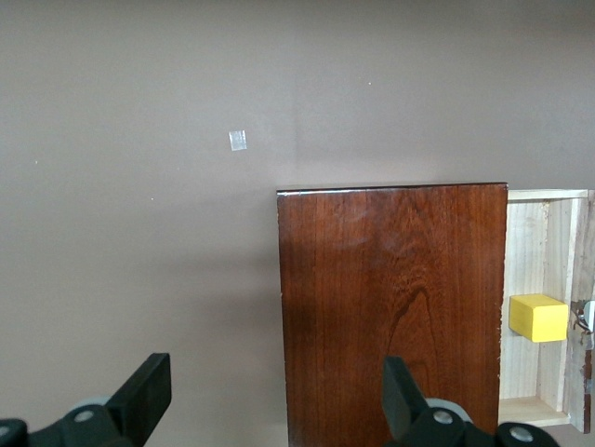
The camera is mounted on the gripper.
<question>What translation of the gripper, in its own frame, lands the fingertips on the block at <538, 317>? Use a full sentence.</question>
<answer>In the gripper's own frame, the offset from the fingertips to the block at <538, 317> is 32.1 cm to the right, 8.1 cm down and 29.6 cm forward.</answer>
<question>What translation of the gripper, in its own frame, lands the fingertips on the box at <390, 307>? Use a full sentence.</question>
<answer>Using the gripper's own axes, the move from the fingertips to the box at <390, 307> is 11.0 cm to the right, 4.8 cm down and 23.6 cm forward.</answer>
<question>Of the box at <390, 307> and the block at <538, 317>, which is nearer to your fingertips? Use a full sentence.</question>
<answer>Among the box at <390, 307> and the block at <538, 317>, the end effector's fingertips are closer to the box.</answer>
